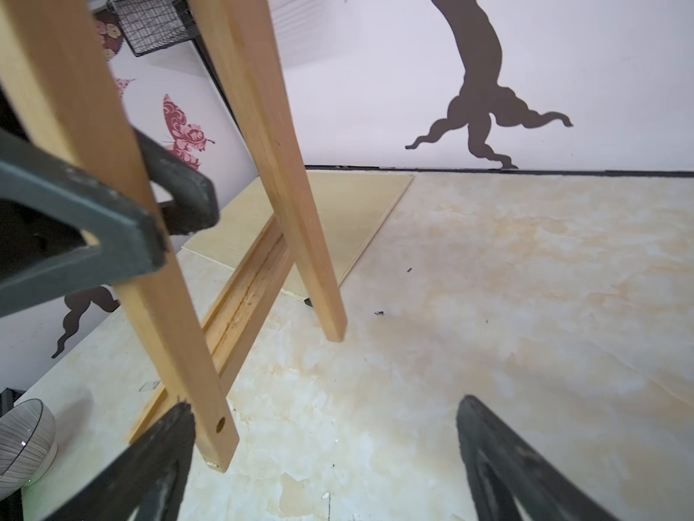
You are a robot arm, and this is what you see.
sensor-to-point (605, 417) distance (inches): 9.8
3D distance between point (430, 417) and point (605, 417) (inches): 5.2
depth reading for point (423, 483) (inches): 9.9
